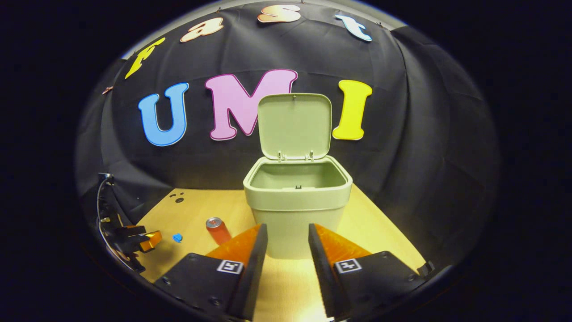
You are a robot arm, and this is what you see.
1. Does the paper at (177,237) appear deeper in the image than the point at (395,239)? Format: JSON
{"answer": true}
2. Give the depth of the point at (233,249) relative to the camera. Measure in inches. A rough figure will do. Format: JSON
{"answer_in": 4}
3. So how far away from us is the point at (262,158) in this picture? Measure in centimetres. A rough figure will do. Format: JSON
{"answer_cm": 37}
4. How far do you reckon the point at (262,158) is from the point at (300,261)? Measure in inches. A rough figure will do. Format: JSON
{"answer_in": 14}
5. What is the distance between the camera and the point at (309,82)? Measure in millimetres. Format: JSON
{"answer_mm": 444}
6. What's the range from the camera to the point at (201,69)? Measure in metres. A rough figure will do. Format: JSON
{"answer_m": 0.37}
